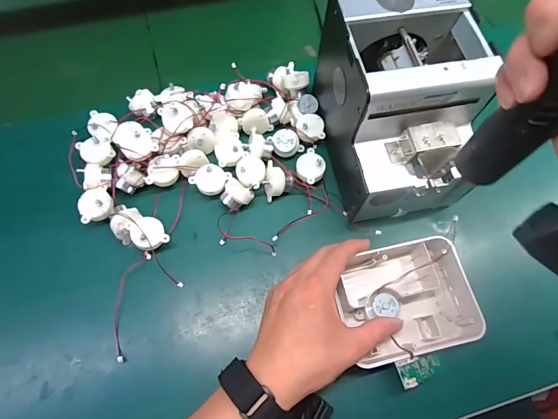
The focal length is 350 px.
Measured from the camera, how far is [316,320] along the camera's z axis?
281 mm

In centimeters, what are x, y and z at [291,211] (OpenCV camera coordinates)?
(1.4, 0.2, 39.7)

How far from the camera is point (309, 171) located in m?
0.390

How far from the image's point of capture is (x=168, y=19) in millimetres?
547

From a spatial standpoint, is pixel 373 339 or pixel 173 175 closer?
pixel 373 339

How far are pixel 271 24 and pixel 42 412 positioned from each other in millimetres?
628

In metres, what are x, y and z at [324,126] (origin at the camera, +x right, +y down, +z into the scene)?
(0.053, -0.097, 0.411)

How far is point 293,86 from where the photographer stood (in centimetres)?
41.8

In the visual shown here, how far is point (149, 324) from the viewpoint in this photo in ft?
1.137

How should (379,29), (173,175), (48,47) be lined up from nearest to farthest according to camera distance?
(379,29), (173,175), (48,47)

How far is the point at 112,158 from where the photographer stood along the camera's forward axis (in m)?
0.391

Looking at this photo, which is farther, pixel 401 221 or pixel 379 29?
pixel 401 221

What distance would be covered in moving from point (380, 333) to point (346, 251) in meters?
0.074

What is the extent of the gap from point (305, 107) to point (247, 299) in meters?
0.231

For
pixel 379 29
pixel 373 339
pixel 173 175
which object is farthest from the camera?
pixel 173 175

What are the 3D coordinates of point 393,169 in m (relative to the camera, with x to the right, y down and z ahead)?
(0.108, -0.038, 0.333)

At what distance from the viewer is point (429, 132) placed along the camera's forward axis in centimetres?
31.9

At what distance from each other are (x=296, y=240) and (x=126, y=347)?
200mm

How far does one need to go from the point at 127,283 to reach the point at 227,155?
0.556 ft

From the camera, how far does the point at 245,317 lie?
35.5 centimetres

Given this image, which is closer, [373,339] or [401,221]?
[373,339]

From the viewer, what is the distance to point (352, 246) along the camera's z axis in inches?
12.97

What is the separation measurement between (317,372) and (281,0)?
63.2cm
